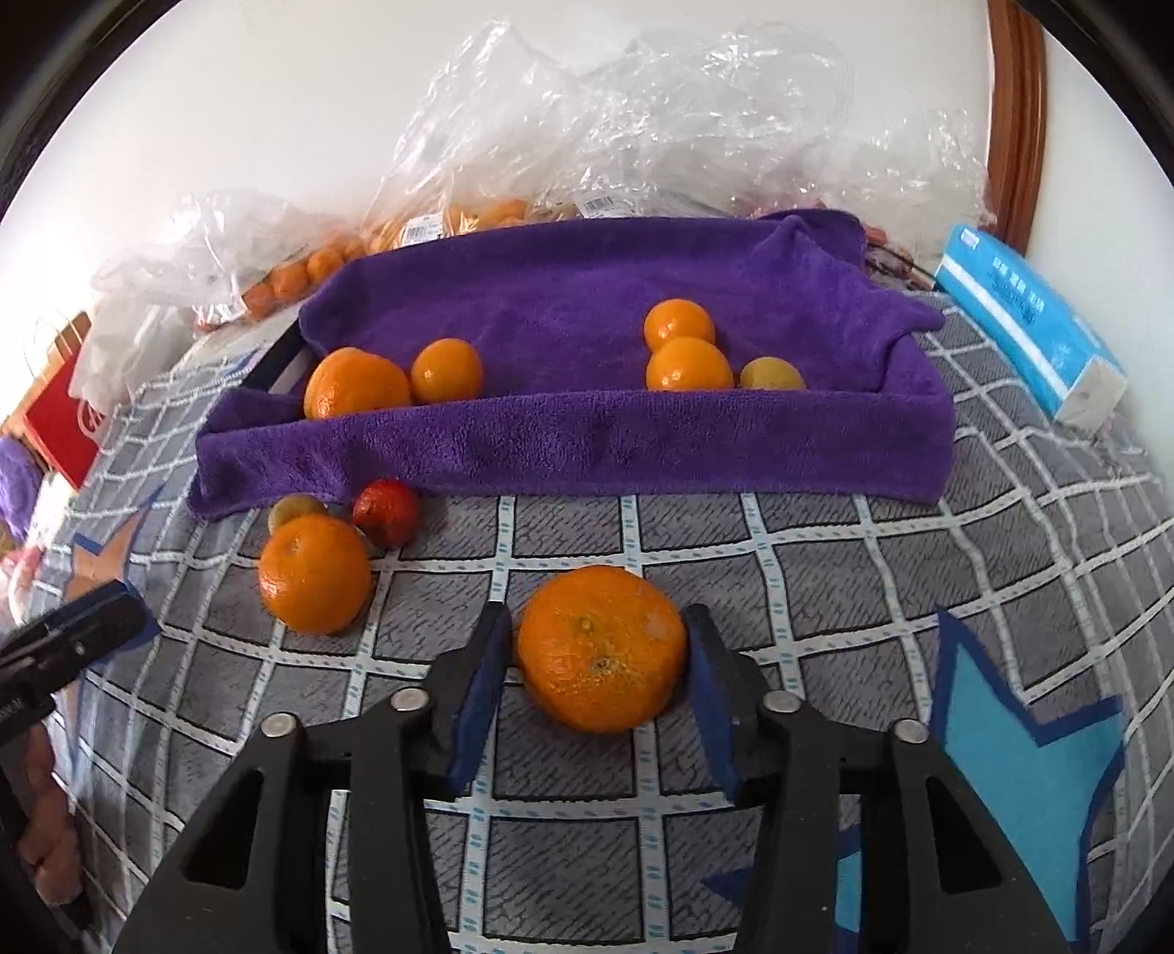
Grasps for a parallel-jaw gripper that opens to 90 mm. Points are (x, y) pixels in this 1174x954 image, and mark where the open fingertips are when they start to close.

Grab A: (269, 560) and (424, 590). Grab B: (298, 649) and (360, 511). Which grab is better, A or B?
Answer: A

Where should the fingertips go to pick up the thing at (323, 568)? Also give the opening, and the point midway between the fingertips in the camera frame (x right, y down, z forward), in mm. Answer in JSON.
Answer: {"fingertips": [[244, 598], [437, 565]], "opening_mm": 84, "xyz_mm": [-91, 29, 132]}

